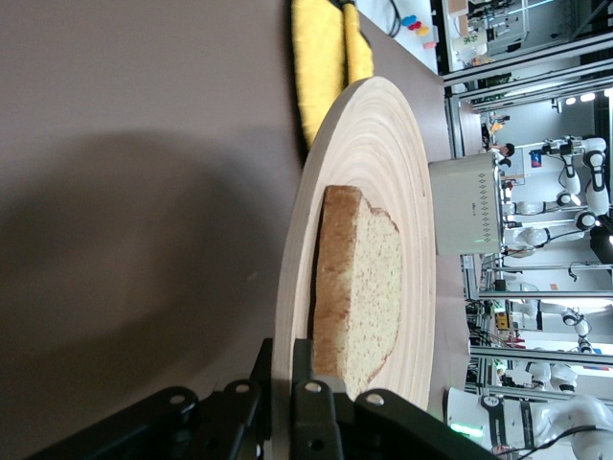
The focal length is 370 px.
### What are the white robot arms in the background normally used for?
Moving and handling objects.

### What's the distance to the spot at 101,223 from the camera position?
approximately 195 mm

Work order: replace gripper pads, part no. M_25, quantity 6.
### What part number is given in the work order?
M_25

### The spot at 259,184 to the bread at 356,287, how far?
approximately 172 mm

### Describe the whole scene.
A slice of bread rests on a round wooden board on a brownish table, with black gripper parts at the bottom edge and a yellow cloth-like item nearby. The picture is turned sideways, and the background shows a bright lab with several white robot arms and metal framing.

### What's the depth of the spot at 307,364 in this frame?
approximately 137 mm

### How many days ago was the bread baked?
Can't tell from the photo.

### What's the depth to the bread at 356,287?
approximately 181 mm

